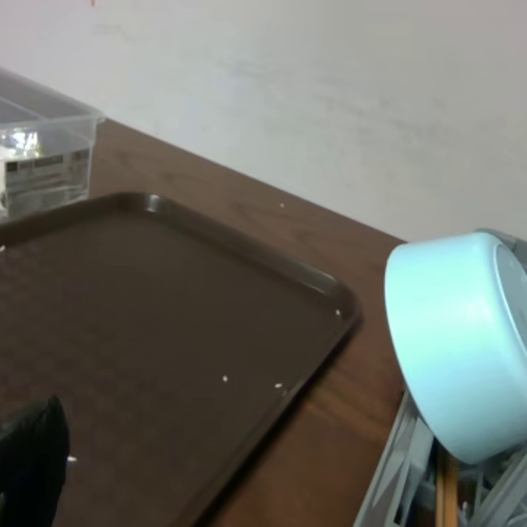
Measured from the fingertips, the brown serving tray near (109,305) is 325 millimetres away.
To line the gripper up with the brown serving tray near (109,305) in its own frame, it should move 165 millimetres to the left and 117 millimetres down.
